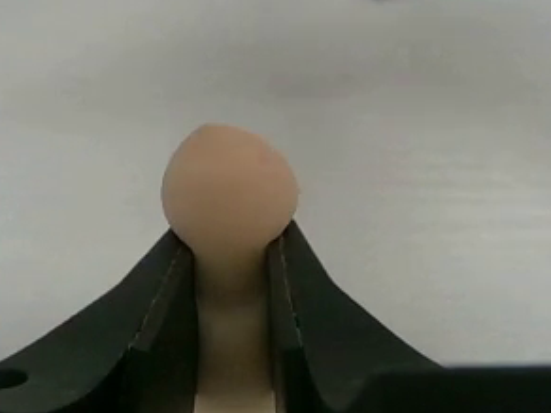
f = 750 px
1. Depth estimate for the spot at pixel x=467, y=161, please.
~23.4 centimeters.
2. Depth estimate for the spot at pixel x=91, y=255, please.
~28.8 centimeters.
3. Depth estimate for the spot at pixel x=93, y=289, please.
~29.4 centimeters.
4. Depth estimate for the spot at pixel x=112, y=198, please.
~27.7 centimeters.
5. Depth estimate for the spot at pixel x=276, y=204, please.
~13.0 centimeters.
6. Depth estimate for the spot at pixel x=340, y=136, please.
~24.3 centimeters.
7. distance camera the spot at pixel x=546, y=17
~21.2 centimeters.
